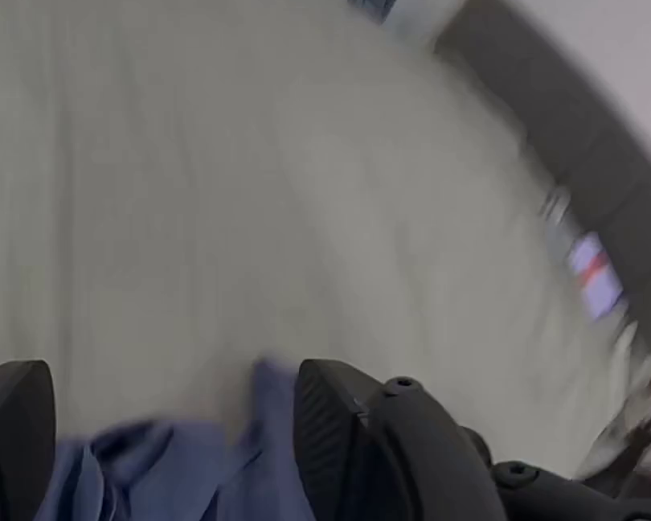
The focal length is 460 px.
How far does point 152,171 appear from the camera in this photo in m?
0.322

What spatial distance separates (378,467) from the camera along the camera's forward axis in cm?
8.0

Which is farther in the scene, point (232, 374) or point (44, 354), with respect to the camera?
point (232, 374)

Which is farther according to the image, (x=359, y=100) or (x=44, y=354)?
(x=359, y=100)

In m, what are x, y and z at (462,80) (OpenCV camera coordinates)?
(0.417, -0.482, 1.231)

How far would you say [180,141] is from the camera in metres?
0.361

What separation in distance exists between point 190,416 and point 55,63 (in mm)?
300

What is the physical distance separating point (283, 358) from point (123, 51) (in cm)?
32.0

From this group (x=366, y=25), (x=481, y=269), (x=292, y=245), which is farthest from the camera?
(x=366, y=25)

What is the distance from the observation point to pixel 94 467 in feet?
0.621

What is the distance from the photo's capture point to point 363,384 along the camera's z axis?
0.104 m

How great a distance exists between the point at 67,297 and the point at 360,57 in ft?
2.527

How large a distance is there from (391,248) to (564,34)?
1.971 m

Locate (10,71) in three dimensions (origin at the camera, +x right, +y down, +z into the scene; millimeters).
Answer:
(-237, -142, 268)

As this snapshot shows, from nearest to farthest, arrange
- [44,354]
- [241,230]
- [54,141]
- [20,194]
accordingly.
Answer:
[44,354] → [20,194] → [54,141] → [241,230]

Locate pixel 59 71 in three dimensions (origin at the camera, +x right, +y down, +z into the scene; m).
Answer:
(-0.214, -0.154, 0.304)

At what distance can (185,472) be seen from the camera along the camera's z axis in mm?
223

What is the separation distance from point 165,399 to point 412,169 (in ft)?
1.675

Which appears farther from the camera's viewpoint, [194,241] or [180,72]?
[180,72]

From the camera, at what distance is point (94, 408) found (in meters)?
0.212

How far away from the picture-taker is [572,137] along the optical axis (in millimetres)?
1087

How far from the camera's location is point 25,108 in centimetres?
26.3

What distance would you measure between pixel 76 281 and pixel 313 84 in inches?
18.80
